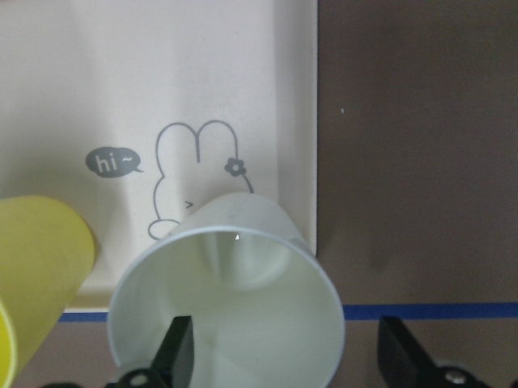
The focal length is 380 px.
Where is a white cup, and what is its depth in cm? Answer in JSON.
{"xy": [236, 268], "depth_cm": 20.8}
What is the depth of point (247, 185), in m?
0.20
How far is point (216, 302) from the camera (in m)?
0.19
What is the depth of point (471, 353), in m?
0.22
